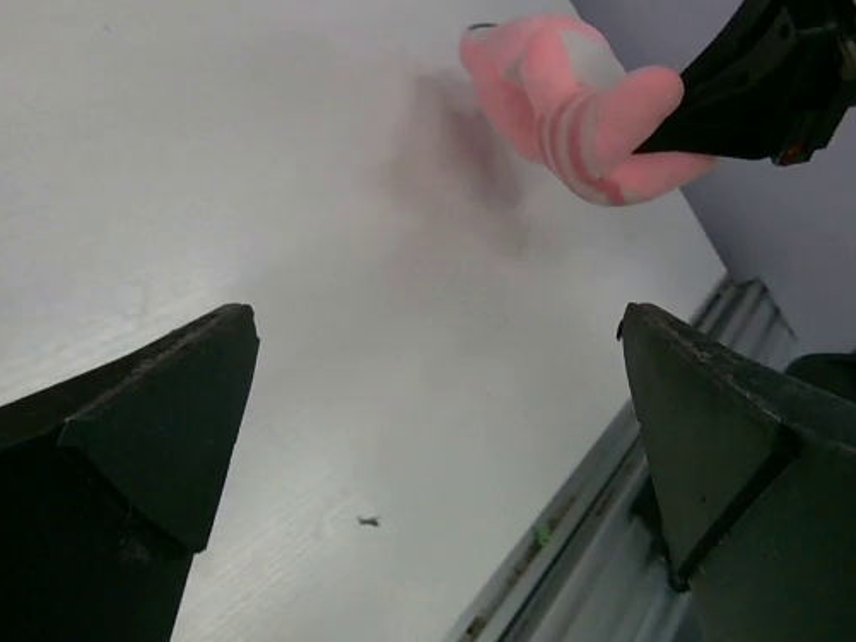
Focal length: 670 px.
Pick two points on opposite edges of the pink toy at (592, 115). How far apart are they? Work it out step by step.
True size ≈ 17.7 cm
Edges: (461, 43), (700, 174)
Size in pixels = sqrt((700 - 461)^2 + (174 - 43)^2) = 273 px
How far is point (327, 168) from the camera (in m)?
0.40
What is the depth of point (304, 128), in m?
0.40
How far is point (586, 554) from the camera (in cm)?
42.5
